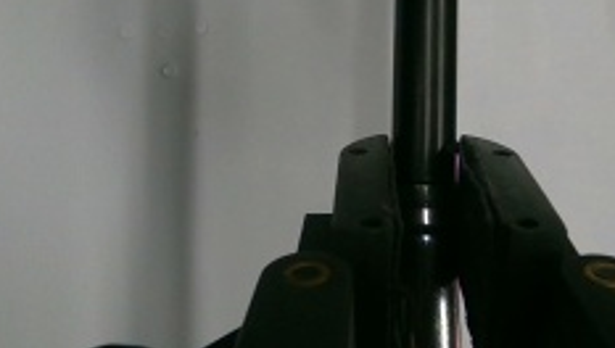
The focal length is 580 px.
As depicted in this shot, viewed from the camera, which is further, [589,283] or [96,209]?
[96,209]

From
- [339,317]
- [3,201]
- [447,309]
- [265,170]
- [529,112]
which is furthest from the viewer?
[529,112]

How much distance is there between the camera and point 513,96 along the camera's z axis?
0.20 meters

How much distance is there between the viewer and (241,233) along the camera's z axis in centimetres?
16.6

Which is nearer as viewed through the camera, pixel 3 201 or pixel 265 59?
pixel 3 201

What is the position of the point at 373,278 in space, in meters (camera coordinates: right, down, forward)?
(0.009, 0.013, 0.073)

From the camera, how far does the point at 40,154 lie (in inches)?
5.94

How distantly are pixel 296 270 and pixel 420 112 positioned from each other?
0.04m

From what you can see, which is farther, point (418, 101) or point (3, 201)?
point (3, 201)

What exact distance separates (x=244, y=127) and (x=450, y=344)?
3.93 inches

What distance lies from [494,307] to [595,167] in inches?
6.49

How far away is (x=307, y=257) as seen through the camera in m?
0.07

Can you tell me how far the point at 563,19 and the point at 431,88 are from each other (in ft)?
0.49

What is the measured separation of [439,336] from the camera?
8.4 centimetres

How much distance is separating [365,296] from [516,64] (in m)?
0.15

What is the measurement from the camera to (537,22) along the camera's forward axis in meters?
0.21

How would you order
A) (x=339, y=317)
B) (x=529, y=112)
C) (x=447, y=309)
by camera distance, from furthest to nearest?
(x=529, y=112)
(x=447, y=309)
(x=339, y=317)

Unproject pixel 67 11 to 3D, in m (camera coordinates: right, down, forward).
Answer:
(-0.061, -0.042, 0.154)

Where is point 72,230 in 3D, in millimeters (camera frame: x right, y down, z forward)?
(-59, 14, 152)

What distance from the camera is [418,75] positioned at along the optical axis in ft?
0.30

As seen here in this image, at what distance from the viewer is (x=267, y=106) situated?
0.558 feet

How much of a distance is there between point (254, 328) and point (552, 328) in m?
0.04

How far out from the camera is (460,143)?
9.6cm
